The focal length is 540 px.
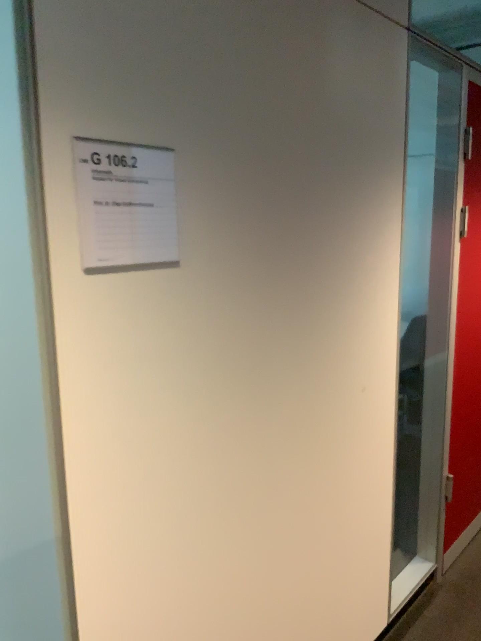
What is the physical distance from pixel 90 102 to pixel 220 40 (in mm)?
355

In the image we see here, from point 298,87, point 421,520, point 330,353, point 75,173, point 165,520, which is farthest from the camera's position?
point 421,520

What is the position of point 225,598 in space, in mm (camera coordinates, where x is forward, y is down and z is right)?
(1280, 674, -33)

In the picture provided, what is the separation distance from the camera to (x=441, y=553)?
2.46m

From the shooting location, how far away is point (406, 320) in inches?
85.7

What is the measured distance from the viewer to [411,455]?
129 inches

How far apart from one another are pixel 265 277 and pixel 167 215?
0.33 meters

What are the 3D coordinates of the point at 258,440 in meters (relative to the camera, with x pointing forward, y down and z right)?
(1.32, 0.31, 0.05)

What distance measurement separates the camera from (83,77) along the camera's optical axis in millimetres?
877

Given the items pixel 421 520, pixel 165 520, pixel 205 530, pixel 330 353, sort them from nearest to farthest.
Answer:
pixel 165 520, pixel 205 530, pixel 330 353, pixel 421 520

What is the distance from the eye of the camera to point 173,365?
3.57ft

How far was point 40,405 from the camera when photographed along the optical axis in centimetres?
88

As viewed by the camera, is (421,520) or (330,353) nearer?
(330,353)

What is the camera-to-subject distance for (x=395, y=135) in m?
1.70

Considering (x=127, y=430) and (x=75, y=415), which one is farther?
(x=127, y=430)

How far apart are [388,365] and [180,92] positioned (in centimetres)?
114

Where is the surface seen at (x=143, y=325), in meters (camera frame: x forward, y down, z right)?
(1.02, 0.02, -0.18)

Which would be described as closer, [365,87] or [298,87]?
[298,87]

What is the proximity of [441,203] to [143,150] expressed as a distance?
4.94 feet

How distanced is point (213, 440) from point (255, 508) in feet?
0.86

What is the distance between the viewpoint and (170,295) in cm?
107

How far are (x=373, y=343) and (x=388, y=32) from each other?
0.93 meters

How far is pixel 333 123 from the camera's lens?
4.66 ft
